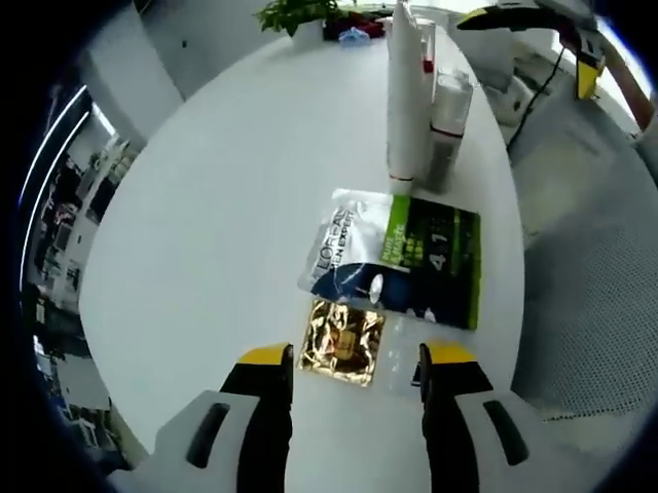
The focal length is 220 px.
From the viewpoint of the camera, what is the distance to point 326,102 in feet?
1.038

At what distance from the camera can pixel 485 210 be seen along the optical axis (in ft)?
0.652

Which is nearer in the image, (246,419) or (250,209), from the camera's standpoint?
(246,419)

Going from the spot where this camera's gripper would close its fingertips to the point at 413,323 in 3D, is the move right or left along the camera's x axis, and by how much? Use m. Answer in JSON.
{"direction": "right", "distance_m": 0.055}

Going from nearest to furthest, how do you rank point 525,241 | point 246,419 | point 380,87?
point 246,419
point 525,241
point 380,87

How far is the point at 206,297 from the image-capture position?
203 millimetres

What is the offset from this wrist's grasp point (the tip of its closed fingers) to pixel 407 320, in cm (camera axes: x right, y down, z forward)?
(5.0, 0.5, 4.6)

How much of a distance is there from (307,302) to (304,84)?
461mm

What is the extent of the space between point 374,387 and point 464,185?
0.733 ft

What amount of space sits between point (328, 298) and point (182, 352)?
0.198m

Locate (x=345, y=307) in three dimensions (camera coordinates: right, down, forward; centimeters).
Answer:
(-0.4, 4.6, 18.0)

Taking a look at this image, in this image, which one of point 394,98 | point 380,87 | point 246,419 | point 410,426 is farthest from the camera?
point 380,87

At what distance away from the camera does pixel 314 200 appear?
0.229 meters

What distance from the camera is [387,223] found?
202 millimetres

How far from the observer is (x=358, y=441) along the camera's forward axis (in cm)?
13.4

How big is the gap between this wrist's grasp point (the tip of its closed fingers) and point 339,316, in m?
0.055

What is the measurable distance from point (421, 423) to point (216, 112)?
72.0cm

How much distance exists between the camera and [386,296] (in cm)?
17.5

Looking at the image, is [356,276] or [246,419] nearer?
[246,419]

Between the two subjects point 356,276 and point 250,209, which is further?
point 250,209

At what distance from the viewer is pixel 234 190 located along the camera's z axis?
258mm

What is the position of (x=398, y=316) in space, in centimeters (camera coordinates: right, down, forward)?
(3.9, 5.2, 17.3)

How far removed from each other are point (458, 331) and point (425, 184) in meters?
0.144

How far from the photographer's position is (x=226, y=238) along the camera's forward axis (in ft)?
0.751

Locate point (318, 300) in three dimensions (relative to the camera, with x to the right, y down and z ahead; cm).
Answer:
(-2.9, 4.1, 18.7)

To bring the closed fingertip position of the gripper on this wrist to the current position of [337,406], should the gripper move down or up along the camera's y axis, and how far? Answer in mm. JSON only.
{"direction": "down", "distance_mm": 77}
